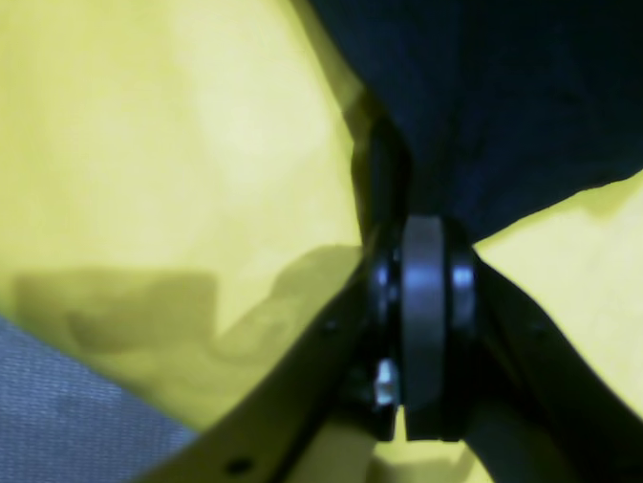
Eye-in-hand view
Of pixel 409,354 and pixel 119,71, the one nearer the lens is pixel 409,354.
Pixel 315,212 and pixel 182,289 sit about 4.5 cm from each other.
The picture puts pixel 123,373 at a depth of 16.3 cm.
